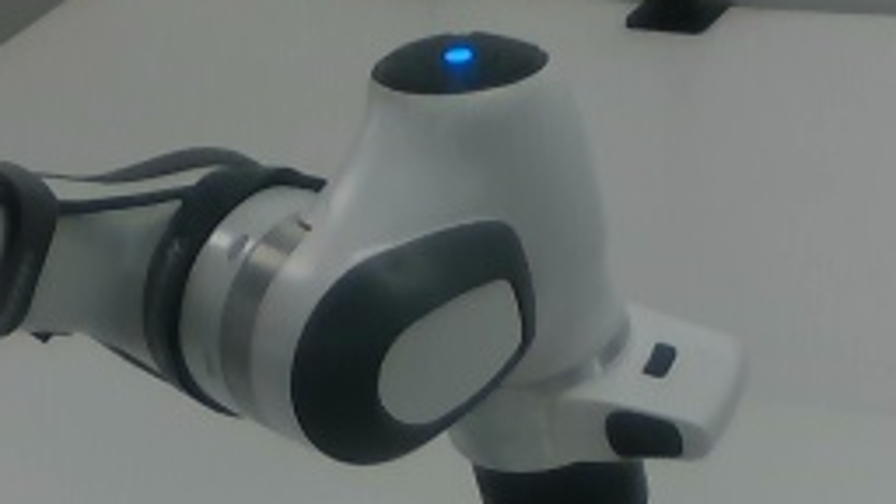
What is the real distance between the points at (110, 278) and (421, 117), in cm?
14.4
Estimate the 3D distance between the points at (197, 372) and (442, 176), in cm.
12.5
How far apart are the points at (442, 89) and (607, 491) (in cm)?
20.7
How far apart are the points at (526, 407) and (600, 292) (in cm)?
5.6
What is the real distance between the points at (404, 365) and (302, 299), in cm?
4.5
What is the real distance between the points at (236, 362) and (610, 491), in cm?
19.5
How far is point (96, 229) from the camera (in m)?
0.834
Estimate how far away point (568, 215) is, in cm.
83.4
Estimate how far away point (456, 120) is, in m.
0.798
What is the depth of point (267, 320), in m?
0.792
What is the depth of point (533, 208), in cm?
82.3
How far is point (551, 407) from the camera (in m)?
0.872
